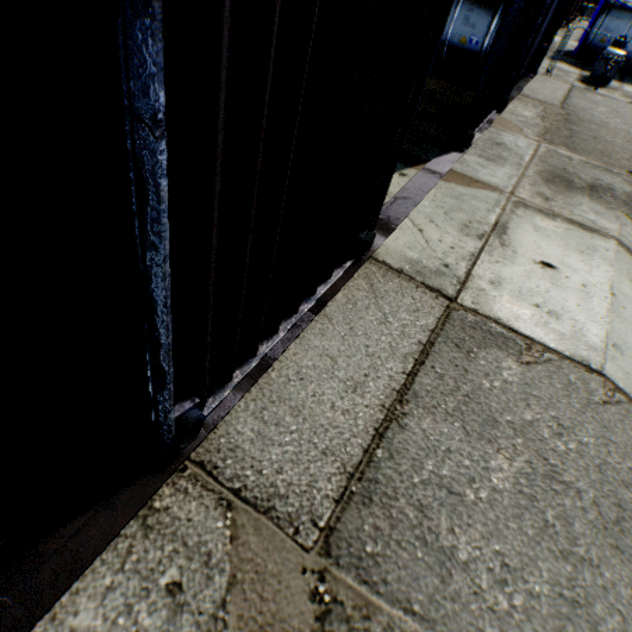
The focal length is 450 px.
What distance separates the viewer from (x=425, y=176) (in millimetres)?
9832

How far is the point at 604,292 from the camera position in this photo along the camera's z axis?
8.02 metres

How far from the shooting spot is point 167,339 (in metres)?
3.12

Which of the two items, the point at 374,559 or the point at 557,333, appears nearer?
the point at 374,559

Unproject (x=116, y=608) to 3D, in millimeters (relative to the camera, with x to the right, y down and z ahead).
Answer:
(-1543, 2257, 3383)

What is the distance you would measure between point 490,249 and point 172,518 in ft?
22.6

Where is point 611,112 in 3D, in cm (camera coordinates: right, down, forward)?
(1077, -744, 1691)

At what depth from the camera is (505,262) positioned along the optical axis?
26.5ft

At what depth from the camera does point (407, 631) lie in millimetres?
3724

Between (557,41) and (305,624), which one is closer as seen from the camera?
(305,624)

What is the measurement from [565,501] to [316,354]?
3.12 metres

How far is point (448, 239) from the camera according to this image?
8.25m

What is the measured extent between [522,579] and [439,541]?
784mm

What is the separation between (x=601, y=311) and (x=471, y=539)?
5.04 metres

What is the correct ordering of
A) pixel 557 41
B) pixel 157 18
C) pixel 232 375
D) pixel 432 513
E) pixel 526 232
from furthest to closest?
pixel 557 41 → pixel 526 232 → pixel 232 375 → pixel 432 513 → pixel 157 18

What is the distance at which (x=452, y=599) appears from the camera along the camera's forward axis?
3.97 m

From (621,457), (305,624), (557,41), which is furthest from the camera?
(557,41)

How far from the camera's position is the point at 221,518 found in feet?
13.2

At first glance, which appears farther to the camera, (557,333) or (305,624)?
(557,333)

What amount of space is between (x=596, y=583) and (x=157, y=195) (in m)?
5.14

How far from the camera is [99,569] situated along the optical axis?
353 cm

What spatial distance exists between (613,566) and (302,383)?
3577 mm

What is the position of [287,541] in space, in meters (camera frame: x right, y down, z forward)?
(-0.27, 2.02, 4.00)
